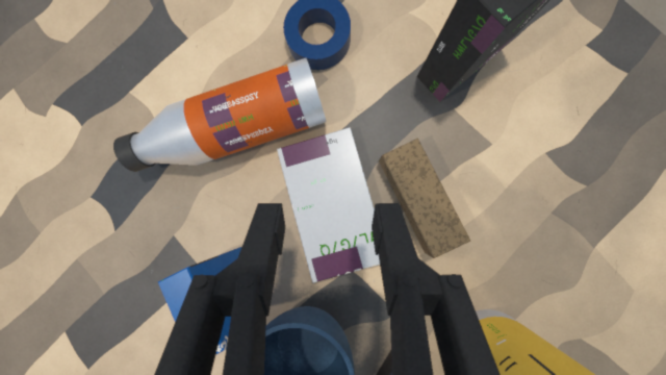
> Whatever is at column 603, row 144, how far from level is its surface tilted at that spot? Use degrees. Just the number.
0
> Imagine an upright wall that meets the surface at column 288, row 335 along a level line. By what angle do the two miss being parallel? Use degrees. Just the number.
90
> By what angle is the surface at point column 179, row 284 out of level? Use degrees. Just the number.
0
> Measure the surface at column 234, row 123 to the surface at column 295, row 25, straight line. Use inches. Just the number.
4.1
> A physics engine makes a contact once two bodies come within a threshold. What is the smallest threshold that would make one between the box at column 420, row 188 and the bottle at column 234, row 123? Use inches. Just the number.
2.1
